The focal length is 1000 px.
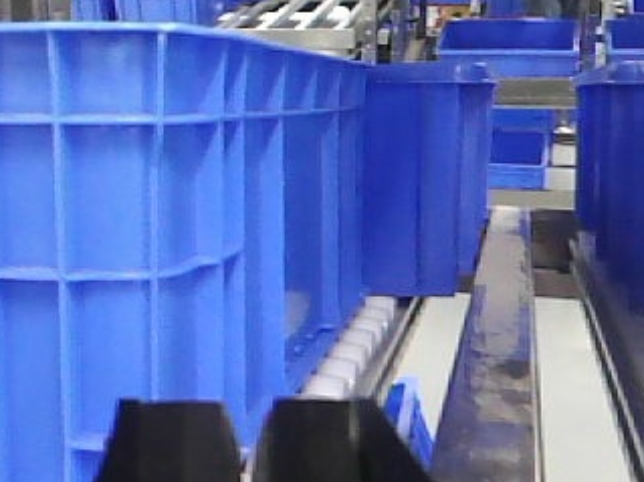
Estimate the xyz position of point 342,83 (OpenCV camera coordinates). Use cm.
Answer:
(1.2, -9.4, 59.2)

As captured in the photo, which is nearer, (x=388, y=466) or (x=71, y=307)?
(x=388, y=466)

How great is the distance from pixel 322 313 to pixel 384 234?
0.164m

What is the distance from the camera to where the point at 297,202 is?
20.34 inches

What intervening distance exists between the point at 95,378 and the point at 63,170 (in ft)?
0.238

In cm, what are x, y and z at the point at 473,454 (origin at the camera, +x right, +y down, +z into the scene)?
(5.5, 7.9, 37.8)

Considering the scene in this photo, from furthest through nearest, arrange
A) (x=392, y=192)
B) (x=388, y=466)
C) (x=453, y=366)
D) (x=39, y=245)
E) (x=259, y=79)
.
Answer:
1. (x=392, y=192)
2. (x=453, y=366)
3. (x=259, y=79)
4. (x=39, y=245)
5. (x=388, y=466)

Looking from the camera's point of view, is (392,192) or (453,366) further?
(392,192)

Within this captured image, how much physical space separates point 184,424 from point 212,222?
0.840ft

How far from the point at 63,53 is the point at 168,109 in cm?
3.8

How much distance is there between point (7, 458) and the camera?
344 mm

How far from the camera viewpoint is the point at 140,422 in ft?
0.352

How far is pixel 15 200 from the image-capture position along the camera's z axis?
32.9cm

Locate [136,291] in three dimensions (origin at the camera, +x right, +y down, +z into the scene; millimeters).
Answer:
(-63, 17, 333)

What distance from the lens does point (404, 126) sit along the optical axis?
0.720 m

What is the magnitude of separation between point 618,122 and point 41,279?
497 millimetres

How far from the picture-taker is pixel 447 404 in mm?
436

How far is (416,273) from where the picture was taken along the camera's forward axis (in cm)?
74.7

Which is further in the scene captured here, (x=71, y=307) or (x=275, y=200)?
(x=275, y=200)

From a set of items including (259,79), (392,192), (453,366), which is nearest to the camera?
(259,79)

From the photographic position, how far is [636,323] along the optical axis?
69.7 cm

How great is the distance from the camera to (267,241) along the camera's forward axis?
1.441 feet

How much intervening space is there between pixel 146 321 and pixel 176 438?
9.26 inches
